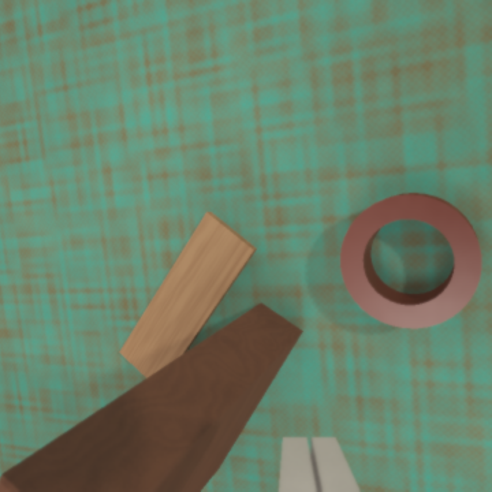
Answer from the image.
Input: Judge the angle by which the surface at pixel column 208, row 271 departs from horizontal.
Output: 0 degrees
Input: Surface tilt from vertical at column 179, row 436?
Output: 0 degrees
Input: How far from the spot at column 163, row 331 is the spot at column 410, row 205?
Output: 13.3 centimeters
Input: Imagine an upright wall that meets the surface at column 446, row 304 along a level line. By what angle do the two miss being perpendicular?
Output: 0 degrees
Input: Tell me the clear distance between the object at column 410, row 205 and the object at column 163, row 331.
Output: 4.2 centimeters
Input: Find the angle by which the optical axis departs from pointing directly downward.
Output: 24 degrees
